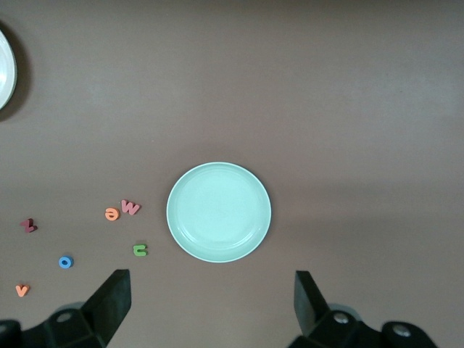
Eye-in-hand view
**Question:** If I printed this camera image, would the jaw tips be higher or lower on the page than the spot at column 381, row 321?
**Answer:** Higher.

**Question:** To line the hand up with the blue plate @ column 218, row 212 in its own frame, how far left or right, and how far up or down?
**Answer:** 1.6 centimetres left; 5.9 centimetres down.

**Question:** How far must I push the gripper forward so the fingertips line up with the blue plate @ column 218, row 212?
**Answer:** 38.8 centimetres.

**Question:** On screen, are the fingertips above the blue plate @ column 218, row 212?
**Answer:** No.

